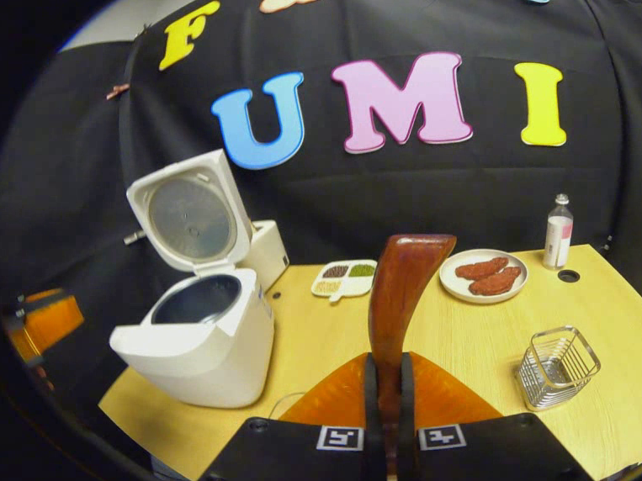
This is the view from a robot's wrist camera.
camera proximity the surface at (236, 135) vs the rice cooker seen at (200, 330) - the rice cooker seen at (200, 330)
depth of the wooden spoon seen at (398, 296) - 3.9 in
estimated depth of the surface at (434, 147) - 25.2 in
